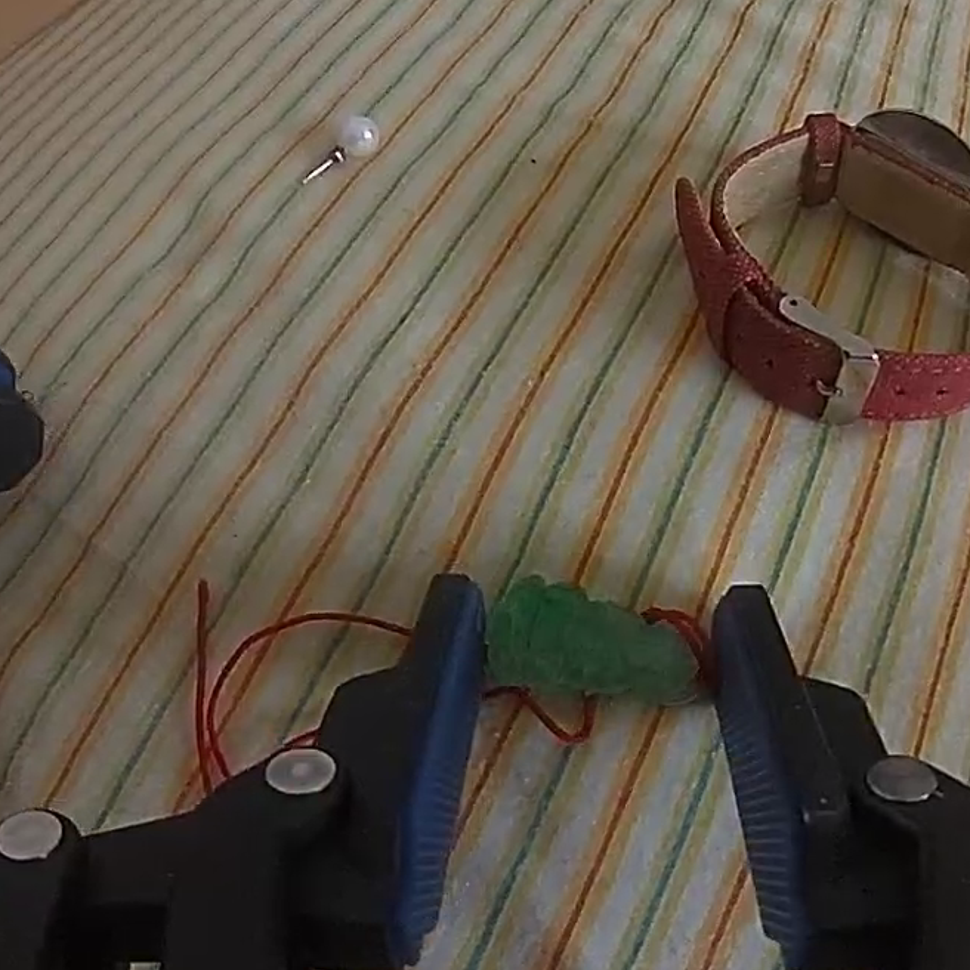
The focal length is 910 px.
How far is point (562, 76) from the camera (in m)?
0.197
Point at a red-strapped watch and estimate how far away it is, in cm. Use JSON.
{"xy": [853, 271], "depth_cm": 16.4}
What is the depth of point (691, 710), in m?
0.120
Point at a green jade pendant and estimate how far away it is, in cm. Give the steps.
Pixel: (587, 640)
Edges: (588, 694), (598, 601)
Size in the image = sqrt((598 - 588)^2 + (694 - 601)^2) = 94 px
Real size: about 1.3 cm
Depth = focal length * real size / size in the image = 910 * 1.3 / 94 = 12.6 cm
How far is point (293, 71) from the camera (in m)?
0.201
